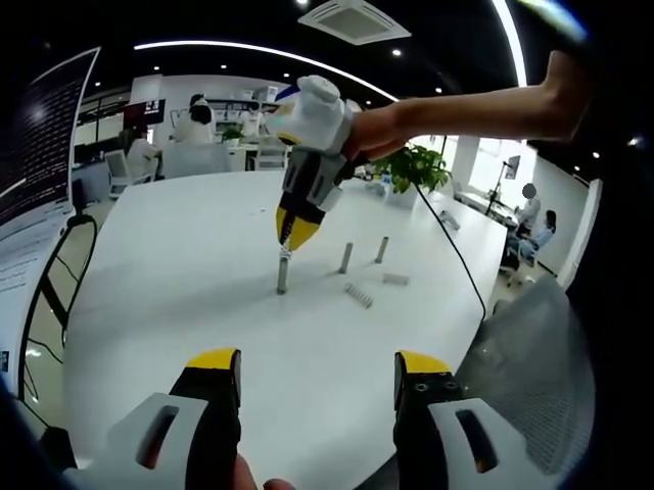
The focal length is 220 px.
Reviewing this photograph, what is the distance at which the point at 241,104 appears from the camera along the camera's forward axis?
14.340 ft

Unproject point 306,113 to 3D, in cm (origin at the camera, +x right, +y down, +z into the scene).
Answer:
(-1.4, -13.2, 17.1)

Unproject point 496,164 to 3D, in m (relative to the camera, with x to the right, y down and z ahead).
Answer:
(4.393, -2.269, 3.742)

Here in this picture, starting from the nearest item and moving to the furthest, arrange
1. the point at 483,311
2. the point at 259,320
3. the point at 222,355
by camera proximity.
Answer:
the point at 222,355 < the point at 259,320 < the point at 483,311

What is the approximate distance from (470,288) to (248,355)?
485mm

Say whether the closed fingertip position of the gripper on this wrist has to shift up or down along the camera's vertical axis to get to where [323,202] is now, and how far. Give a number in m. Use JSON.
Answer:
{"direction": "up", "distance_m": 0.117}

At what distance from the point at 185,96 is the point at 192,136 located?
144.11 inches

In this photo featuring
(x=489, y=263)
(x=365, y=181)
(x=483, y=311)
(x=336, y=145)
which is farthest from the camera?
(x=365, y=181)

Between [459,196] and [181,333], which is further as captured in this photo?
[459,196]

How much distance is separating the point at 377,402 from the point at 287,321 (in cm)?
15.6

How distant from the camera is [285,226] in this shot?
0.274m

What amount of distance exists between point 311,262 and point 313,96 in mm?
297

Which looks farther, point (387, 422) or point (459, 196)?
point (459, 196)

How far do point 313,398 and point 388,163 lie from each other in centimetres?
91.3

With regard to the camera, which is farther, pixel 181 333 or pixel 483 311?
pixel 483 311

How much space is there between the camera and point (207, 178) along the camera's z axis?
0.881 m

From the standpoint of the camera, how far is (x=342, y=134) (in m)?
0.203

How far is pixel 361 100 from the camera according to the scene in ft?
18.123

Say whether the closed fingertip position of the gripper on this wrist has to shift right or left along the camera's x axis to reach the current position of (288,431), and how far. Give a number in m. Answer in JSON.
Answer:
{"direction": "left", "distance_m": 0.034}

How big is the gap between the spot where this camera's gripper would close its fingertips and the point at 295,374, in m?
0.123

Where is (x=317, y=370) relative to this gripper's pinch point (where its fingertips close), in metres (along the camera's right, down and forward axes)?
(-0.008, 0.071, 0.104)

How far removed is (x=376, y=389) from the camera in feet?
0.671

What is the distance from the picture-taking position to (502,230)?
1208mm

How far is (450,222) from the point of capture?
0.838 metres

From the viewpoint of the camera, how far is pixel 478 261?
56.9cm

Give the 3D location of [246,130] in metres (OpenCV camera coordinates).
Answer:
(-1.443, -2.416, 3.498)

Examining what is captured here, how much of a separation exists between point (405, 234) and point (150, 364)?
68.0cm
